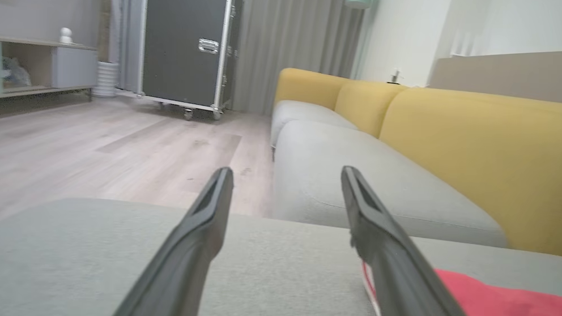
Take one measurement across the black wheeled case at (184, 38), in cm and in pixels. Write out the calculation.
Real size ≈ 74.1 cm
Edge pixels: (143, 36), (231, 42)
Size in pixels = sqrt((231 - 143)^2 + (42 - 36)^2) = 88 px
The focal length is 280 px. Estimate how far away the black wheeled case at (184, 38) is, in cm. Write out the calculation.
Distance = focal length * real size / size in pixels = 280 * 74.1 / 88 = 235.8 cm
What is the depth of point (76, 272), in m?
0.27
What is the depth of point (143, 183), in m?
1.25
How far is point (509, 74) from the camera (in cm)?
120.9
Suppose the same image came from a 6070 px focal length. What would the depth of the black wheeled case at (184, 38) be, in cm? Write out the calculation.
Distance = focal length * real size / size in pixels = 6070 * 74.1 / 88 = 5111.2 cm
